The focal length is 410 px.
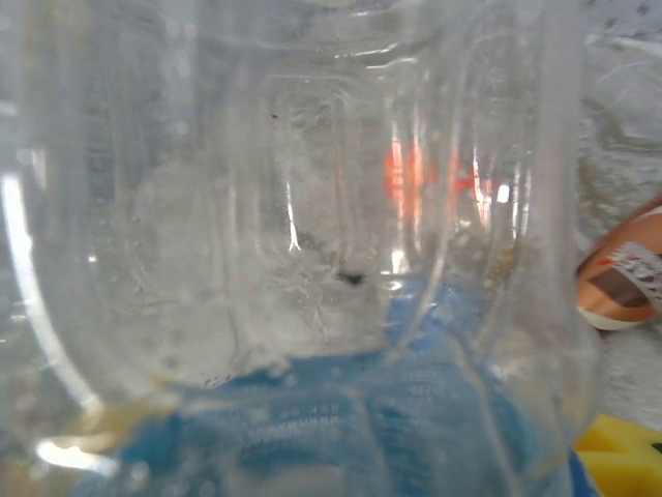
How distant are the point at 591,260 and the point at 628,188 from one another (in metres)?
0.115

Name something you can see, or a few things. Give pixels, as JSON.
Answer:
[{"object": "clear blue-labelled bottle", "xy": [310, 259]}]

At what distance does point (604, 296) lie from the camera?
25.6 centimetres

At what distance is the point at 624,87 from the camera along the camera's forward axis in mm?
391

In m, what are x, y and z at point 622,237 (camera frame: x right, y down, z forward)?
(0.193, -0.008, 0.266)

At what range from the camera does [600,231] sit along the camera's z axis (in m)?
0.327

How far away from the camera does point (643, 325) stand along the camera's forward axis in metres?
0.282

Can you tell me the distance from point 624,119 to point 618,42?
0.113 m

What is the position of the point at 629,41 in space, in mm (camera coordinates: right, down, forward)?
(310, -216, 418)

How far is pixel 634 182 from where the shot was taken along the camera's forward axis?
33.8cm

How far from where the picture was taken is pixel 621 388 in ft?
0.879

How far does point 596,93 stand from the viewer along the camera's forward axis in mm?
398

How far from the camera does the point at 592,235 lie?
1.073 ft

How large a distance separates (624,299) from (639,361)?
5.5 cm
